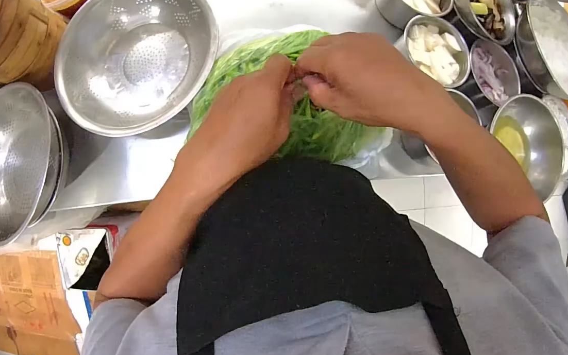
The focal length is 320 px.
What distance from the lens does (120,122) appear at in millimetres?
431

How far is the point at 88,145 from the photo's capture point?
0.449 metres

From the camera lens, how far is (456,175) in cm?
27.7

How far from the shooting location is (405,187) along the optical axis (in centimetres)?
145.7

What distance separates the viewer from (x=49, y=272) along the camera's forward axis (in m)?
1.270

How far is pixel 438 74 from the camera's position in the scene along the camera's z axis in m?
0.433

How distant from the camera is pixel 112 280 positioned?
0.290 m

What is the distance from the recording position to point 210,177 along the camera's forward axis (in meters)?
0.254
